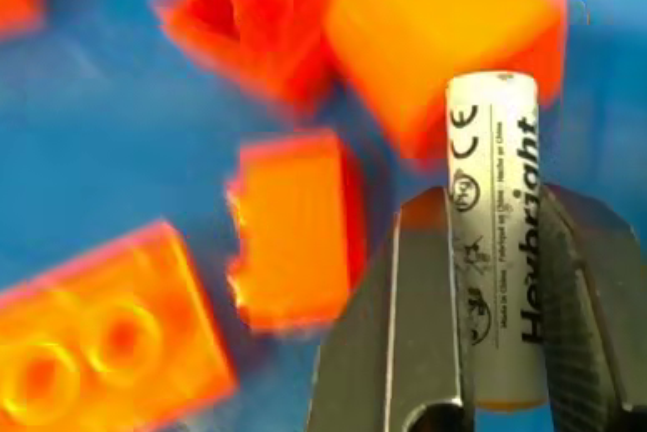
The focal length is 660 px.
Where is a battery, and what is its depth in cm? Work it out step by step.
Position in the image: (496, 232)
Opposite edges: (491, 72), (500, 409)
Apparent size = sqrt((500 - 491)^2 + (409 - 72)^2) = 337 px
True size: about 4.8 cm
Distance from the camera = focal length * true size / apparent size = 660 * 4.8 / 337 = 9.4 cm
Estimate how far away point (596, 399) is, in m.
0.06
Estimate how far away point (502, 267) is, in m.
0.09
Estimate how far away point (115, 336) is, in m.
0.11
